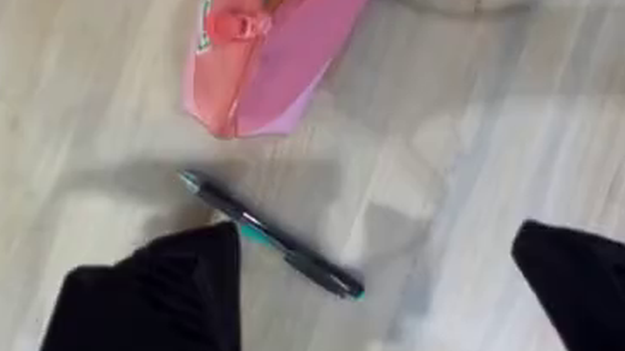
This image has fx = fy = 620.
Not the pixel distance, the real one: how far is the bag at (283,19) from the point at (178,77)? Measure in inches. 4.3 in
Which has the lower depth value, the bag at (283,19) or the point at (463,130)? The bag at (283,19)
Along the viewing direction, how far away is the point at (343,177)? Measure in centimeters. 42.8 cm
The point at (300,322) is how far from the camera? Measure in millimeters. 415 mm
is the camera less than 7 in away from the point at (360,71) No
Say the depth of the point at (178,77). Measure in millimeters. 417 mm
